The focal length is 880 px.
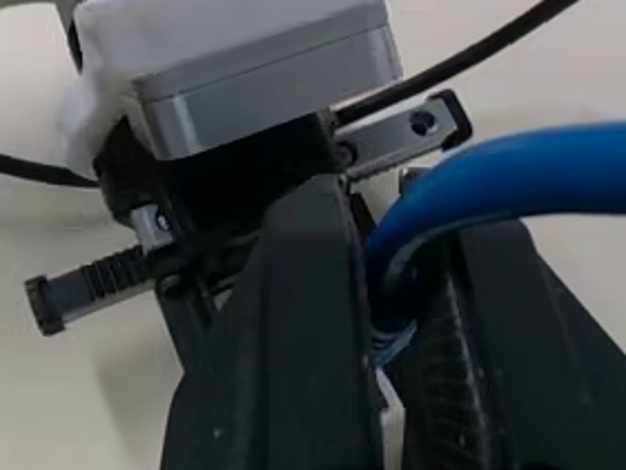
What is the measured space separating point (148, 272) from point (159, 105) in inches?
2.81

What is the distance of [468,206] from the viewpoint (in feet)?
0.214

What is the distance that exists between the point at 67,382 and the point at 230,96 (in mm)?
122

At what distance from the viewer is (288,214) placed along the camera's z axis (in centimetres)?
7.9

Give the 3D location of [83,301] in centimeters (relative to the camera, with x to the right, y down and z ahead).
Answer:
(-5.2, 1.5, 20.2)

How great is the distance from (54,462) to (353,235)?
167mm

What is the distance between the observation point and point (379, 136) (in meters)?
0.202

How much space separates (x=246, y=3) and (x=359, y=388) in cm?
8.3

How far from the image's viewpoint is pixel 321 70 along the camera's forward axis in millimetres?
142

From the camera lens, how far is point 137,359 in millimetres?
233

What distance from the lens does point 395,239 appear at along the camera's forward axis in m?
0.075

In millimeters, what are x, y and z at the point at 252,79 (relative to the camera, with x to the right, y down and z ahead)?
(-10, -25, 139)

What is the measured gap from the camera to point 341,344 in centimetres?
6.8

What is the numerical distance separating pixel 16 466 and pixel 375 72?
0.459 ft

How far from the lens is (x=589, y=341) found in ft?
0.231

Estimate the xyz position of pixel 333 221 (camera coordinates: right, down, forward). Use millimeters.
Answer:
(2, -1, 78)

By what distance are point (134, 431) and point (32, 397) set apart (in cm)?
3.2

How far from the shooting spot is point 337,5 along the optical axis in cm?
13.7
